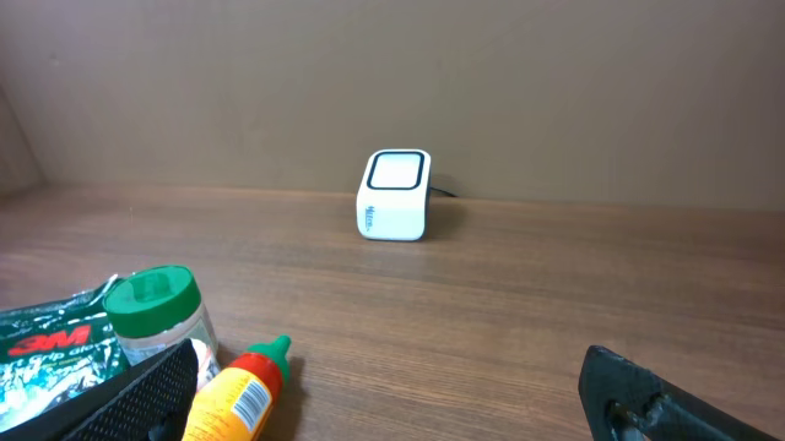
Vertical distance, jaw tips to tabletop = 184 millimeters
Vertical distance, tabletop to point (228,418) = 47 millimeters
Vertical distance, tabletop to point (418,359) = 0 millimeters
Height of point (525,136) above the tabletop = 100 millimeters
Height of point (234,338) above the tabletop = 0 millimeters
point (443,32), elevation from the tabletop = 244 millimeters
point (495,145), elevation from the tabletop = 86 millimeters
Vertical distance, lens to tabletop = 257 millimeters
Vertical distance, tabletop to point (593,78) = 178 millimeters
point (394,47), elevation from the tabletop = 228 millimeters
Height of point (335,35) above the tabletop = 250 millimeters
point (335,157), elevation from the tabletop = 63 millimeters
